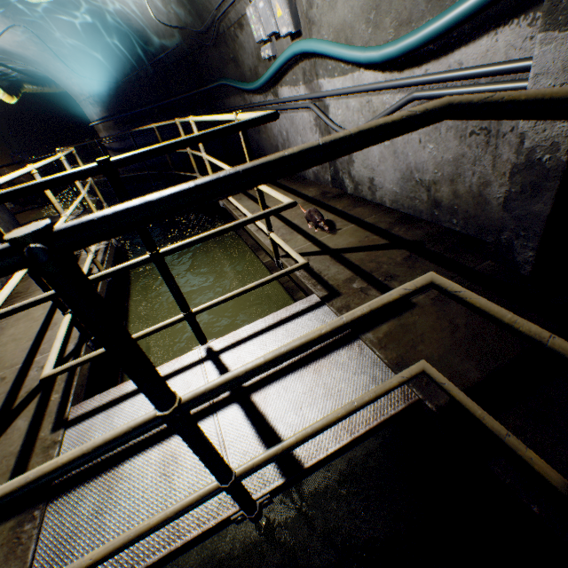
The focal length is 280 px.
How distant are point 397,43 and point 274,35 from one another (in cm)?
223

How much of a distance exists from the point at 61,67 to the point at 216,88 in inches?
202

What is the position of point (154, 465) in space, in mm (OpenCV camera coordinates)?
(-637, 896, 1401)

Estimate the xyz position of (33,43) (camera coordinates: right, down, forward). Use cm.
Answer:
(-613, -589, 694)

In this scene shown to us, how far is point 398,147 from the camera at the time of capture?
2668 millimetres

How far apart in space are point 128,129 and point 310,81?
7.37m

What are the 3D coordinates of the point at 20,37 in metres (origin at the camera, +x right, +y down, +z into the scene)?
(-6.29, -5.89, 6.79)

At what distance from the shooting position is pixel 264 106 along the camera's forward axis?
4766mm

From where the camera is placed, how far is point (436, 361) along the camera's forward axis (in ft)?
4.93

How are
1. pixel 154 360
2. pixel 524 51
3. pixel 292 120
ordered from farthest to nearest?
pixel 292 120 → pixel 154 360 → pixel 524 51

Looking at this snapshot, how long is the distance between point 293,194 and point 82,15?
6.55 metres

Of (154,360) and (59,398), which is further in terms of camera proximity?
(154,360)

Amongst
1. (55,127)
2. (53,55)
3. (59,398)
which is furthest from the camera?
(55,127)

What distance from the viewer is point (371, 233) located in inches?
108

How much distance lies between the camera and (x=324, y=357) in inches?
67.2

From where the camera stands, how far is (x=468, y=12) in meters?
1.60

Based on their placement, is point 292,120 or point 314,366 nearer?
point 314,366

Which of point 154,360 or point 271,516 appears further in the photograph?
point 154,360

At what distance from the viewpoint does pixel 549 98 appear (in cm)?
49

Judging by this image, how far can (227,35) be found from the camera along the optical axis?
15.6 feet

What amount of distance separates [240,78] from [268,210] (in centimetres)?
484

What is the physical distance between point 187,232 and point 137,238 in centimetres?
151

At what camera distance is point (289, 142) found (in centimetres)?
473
